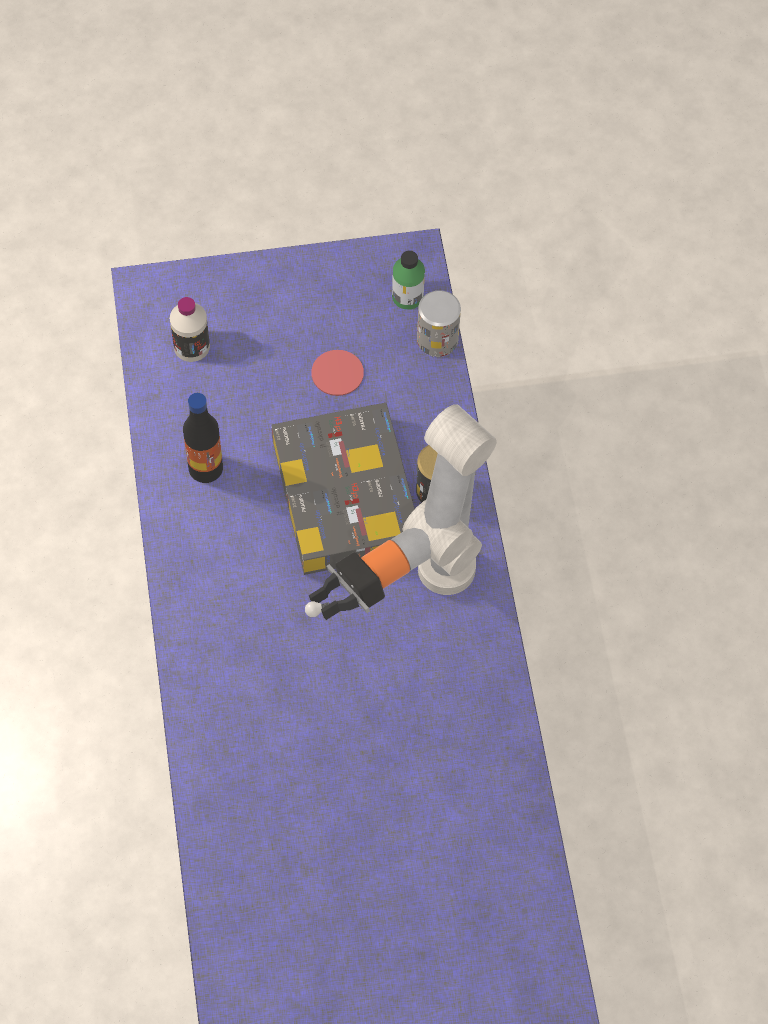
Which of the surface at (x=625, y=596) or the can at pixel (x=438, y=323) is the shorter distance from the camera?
the can at pixel (x=438, y=323)
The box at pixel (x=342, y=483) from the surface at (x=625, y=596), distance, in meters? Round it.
0.9 metres
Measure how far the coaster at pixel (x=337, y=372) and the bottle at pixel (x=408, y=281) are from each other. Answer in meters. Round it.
0.2 metres
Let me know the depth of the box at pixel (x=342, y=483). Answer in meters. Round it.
3.6 metres
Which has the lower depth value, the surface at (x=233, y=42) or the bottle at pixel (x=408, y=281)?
the bottle at pixel (x=408, y=281)
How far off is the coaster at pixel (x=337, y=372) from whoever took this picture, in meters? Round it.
3.8 metres
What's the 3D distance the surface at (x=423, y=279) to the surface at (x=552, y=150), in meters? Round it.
1.1 metres
